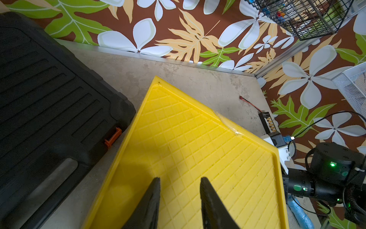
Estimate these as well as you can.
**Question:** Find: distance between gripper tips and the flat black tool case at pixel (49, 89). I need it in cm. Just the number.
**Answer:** 25.1

